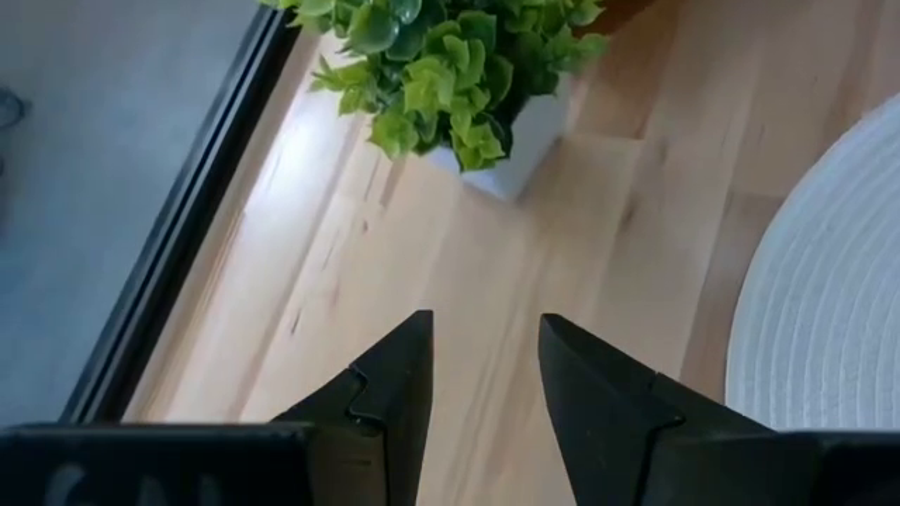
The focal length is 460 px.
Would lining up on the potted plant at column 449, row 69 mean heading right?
no

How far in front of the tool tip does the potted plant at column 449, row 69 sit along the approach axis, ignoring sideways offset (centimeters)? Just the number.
5.4

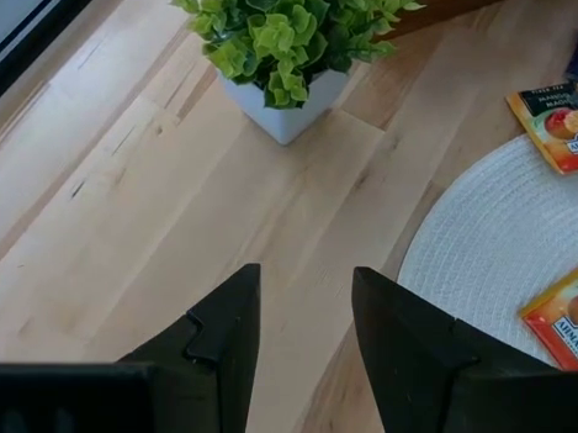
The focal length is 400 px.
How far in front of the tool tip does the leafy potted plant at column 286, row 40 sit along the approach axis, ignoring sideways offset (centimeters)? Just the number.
8.9

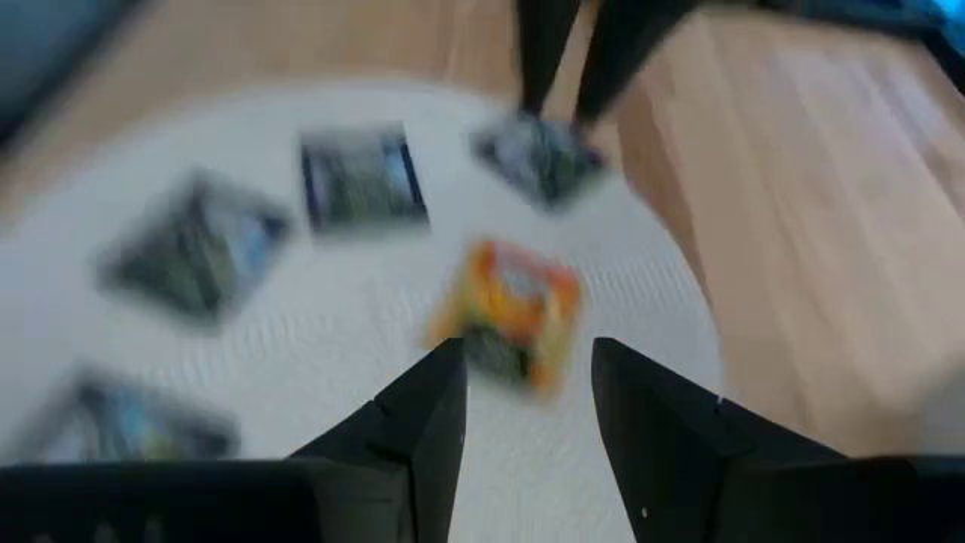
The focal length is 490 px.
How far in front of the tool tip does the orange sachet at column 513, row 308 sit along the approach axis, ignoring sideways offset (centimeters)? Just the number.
13.6

